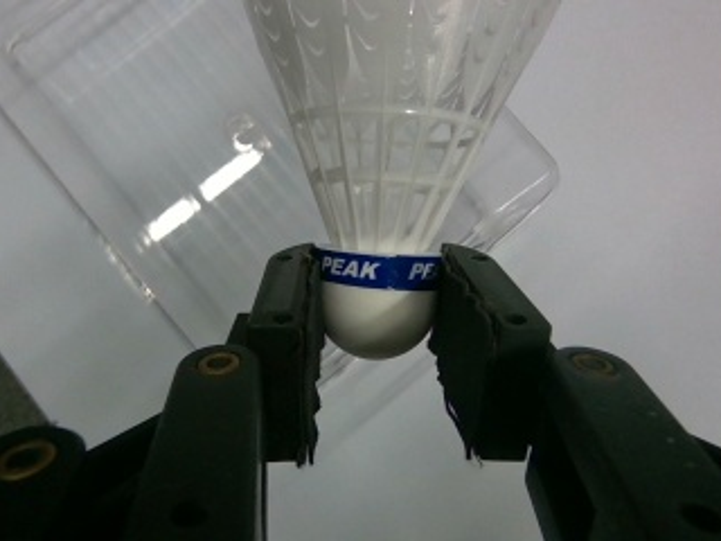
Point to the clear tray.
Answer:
(77,192)

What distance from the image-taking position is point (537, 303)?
27.1cm

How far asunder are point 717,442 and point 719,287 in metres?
0.084

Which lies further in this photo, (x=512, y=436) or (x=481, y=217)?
(x=481, y=217)

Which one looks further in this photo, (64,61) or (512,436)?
(64,61)

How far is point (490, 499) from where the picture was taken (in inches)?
10.24

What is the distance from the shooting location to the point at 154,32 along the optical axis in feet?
0.884

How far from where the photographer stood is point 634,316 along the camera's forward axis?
0.903 feet

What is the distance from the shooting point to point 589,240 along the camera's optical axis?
0.277 m

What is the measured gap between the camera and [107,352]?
0.251 meters

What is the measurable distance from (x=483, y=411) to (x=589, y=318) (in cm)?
22.7

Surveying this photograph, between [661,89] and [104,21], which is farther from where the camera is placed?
[661,89]

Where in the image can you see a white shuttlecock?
[395, 145]

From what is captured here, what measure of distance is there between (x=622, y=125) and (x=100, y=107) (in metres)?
0.295

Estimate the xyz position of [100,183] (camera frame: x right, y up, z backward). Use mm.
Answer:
(-143, 48, -259)

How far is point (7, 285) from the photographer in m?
0.250

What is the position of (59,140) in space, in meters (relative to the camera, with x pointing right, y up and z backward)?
(-0.166, 0.072, -0.259)

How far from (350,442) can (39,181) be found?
220mm

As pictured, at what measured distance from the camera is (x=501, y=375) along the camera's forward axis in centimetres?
7.1
